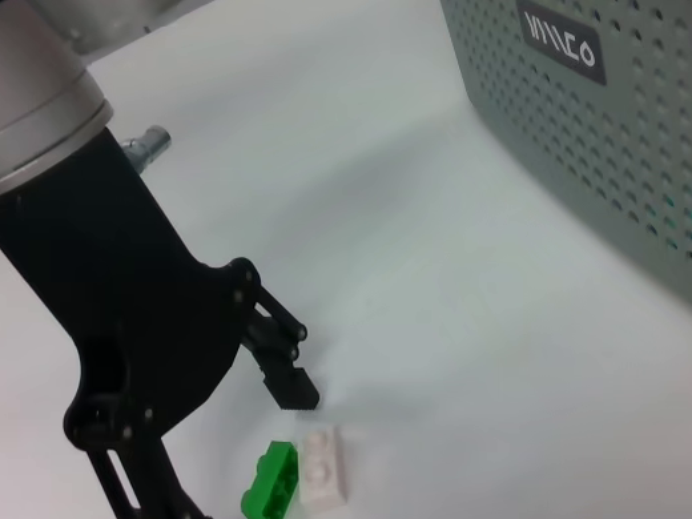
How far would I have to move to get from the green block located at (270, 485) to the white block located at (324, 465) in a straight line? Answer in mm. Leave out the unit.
22

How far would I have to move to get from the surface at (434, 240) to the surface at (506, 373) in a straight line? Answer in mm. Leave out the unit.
95

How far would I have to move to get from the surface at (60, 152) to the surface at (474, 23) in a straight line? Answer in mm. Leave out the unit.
217

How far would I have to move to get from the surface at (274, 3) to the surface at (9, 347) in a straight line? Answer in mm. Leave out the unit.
373

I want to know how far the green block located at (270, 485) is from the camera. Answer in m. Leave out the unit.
0.308

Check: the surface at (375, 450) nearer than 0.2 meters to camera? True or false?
False

